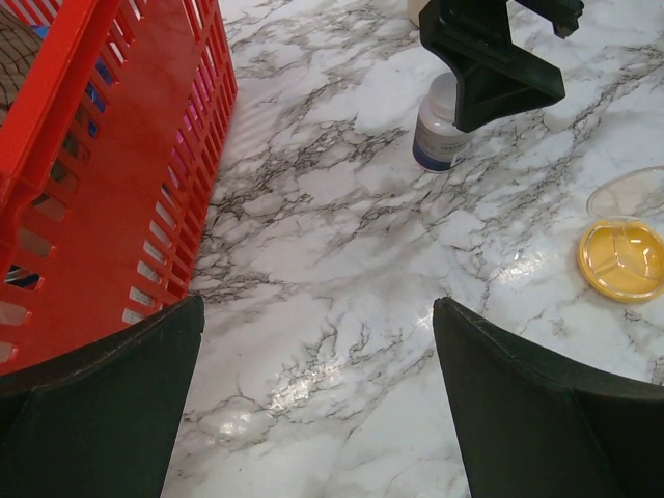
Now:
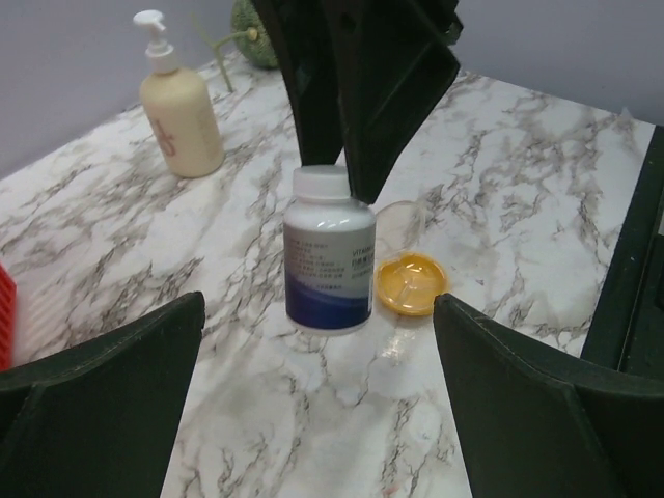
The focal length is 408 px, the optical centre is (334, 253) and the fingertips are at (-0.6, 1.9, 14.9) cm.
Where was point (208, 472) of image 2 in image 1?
[344, 336]
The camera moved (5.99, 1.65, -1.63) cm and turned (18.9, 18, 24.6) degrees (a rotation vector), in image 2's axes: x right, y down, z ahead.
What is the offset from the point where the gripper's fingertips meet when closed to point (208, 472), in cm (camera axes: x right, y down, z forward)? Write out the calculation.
Same point in image 1: (344, 336)
Lens distortion: small
Without the rotation = (344, 336) rotated by (-18.9, -18, -24.6) degrees = (281, 509)
Shift in x = 281 - 208 = 73 px
Pixels from centre = 281 - 334 = -53 px
Depth = (focal length · move right - pixels from centre · move ahead) / shift = (408 · 5.99 - (-53) · (-1.63)) / 73 = (2443.92 - 86.39) / 73 = 2357.53 / 73 = 32.3 cm
Right of the camera ≈ -10.1 cm
Down from the camera ≈ 17.6 cm
Offset = (right, down, depth) - fingertips = (-10.1, 17.6, 32.3) - (-0.6, 1.9, 14.9) = (-9.5, 15.7, 17.4) cm
Is that point where the fingertips would close? no
